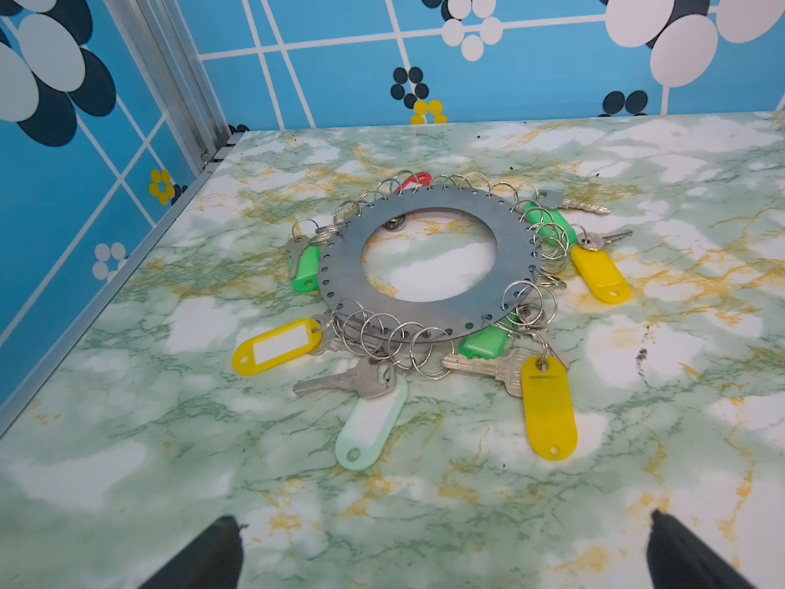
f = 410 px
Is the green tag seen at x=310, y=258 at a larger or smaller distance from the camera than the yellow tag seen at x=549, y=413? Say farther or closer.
Farther.
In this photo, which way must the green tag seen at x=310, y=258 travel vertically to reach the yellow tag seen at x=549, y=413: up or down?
Down.
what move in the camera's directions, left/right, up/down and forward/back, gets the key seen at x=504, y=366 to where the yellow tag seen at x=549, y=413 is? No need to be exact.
Right 0.02 metres, down 0.02 metres, back 0.02 metres.
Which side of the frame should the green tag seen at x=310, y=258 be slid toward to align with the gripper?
Right.
